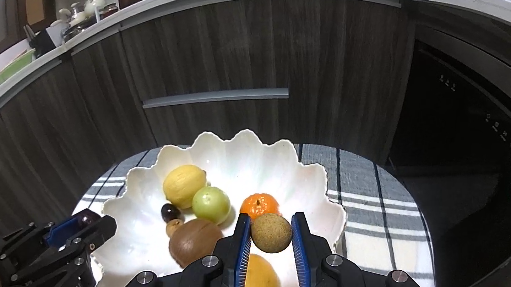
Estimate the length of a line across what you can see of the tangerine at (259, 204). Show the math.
Actual size ≈ 4.3 cm
Edge pixels: (240, 210), (276, 200)
Size in pixels = sqrt((276 - 240)^2 + (210 - 200)^2) = 37 px
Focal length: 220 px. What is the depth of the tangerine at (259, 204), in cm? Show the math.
Depth = focal length * actual size / size in pixels = 220 * 4.3 / 37 = 25.6 cm
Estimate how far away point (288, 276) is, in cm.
20.5
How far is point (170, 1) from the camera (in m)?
0.481
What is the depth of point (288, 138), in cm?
82.9
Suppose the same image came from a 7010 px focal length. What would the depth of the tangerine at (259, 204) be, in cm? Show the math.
Depth = focal length * actual size / size in pixels = 7010 * 4.3 / 37 = 814.7 cm
